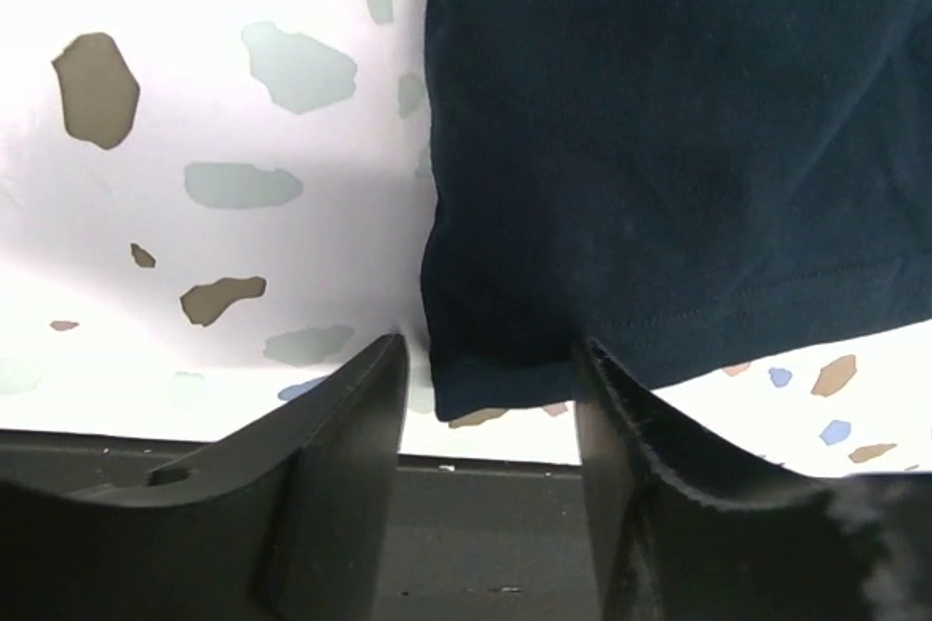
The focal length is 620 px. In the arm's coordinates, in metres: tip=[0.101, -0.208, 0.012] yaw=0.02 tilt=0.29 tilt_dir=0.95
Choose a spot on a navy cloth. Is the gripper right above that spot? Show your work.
Navy cloth: at (725, 80)
Spot straight below the gripper: (486, 345)
Offset right in the picture ≈ 0.049 m
Offset up in the picture ≈ 0.063 m
Picture right, in the arm's axes = (cos(yaw), sin(yaw)) = (cos(0.02), sin(0.02)) = (1.000, 0.020)
Picture up, in the arm's axes = (-sin(yaw), cos(yaw)) = (-0.020, 1.000)
Move = offset right × picture right + offset up × picture up = 0.049 × (1.000, 0.020) + 0.063 × (-0.020, 1.000) = (0.048, 0.064) m
New position = tip + move = (0.101, -0.208) + (0.048, 0.064) = (0.149, -0.144) m
Distance to move = √(0.048² + 0.064²) = 0.080 m
Lined up (within 0.02 m)? 0.080 ≥ 0.02, so no
